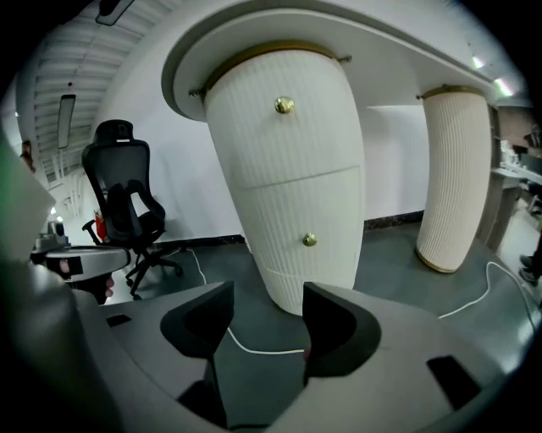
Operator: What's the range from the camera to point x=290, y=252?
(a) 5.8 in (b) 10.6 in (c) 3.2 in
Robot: (b)
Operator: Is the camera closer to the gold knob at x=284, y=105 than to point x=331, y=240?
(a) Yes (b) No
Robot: (a)
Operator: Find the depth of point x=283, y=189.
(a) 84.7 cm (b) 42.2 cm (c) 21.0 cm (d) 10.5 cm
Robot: (c)
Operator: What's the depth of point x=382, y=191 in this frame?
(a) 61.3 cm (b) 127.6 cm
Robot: (a)
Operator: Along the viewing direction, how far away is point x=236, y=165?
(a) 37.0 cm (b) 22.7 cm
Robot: (b)
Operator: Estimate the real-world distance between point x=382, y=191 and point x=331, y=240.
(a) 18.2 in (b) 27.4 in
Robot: (b)
